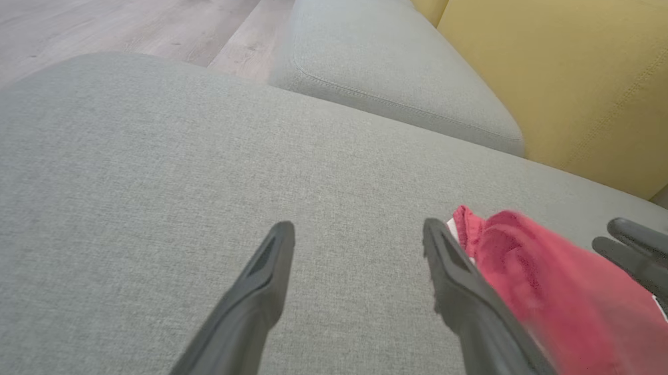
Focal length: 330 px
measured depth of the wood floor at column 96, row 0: 140.7 cm.
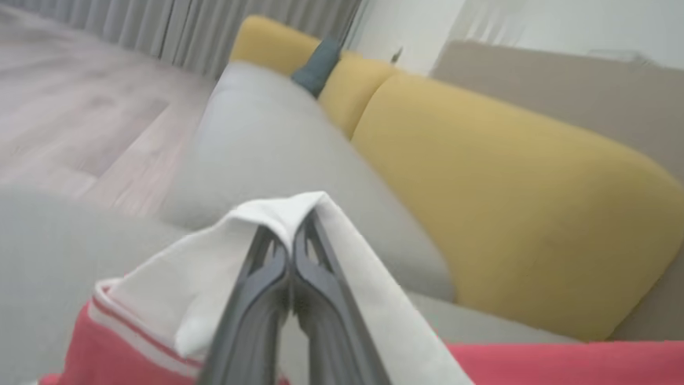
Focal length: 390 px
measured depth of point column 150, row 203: 114.6 cm.
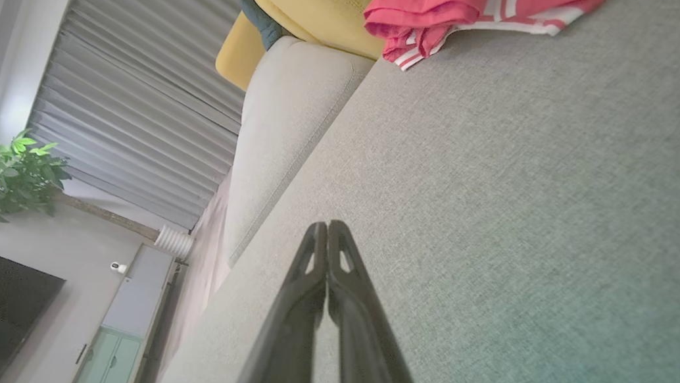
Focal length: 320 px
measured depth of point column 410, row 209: 20.9 cm.
